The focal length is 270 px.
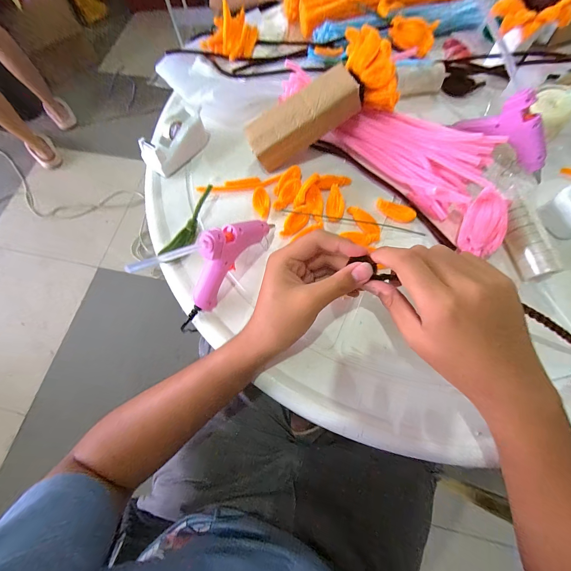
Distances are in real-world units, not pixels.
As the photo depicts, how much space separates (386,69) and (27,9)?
1.815 metres

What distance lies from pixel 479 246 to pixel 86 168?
1.806m

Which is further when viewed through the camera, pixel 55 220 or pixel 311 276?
pixel 55 220

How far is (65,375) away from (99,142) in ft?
3.953

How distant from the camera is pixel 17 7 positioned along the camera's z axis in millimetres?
1163

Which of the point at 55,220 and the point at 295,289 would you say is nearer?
the point at 295,289

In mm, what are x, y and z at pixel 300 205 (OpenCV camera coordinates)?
(21, -113, 382)

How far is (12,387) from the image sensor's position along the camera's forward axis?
46.78 inches

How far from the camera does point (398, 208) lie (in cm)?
36.7

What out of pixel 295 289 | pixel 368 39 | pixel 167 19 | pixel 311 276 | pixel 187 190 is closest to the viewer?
pixel 295 289

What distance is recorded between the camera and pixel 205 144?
0.436 metres

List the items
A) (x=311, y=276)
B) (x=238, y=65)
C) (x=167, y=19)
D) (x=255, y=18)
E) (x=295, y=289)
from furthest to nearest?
1. (x=167, y=19)
2. (x=255, y=18)
3. (x=238, y=65)
4. (x=311, y=276)
5. (x=295, y=289)

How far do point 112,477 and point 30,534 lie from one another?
0.236 feet

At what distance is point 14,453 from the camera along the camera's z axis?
0.942 metres

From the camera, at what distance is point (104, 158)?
149.4 cm

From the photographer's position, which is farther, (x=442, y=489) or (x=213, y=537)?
(x=442, y=489)

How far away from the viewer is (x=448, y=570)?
0.743m

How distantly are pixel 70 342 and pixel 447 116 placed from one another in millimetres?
1314

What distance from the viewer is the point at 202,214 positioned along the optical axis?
393 mm

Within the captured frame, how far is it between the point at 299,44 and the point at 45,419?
1390 mm

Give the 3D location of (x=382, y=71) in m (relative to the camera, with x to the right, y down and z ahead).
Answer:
(0.116, -0.257, 0.326)

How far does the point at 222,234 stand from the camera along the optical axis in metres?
0.279

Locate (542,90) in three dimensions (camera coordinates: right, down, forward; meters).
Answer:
(0.364, -0.277, 0.385)
